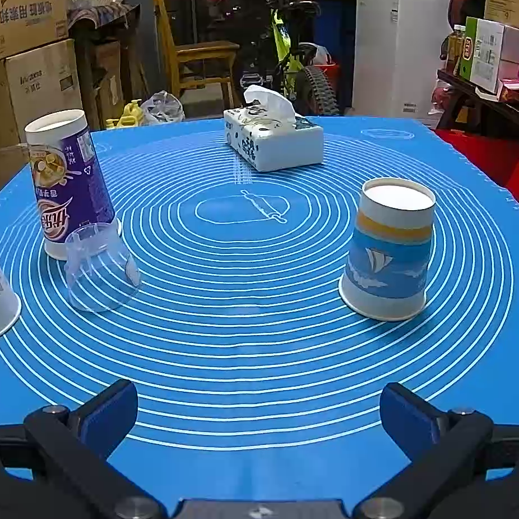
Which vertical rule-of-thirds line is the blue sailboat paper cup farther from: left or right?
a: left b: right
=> a
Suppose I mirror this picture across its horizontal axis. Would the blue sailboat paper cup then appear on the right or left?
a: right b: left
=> a
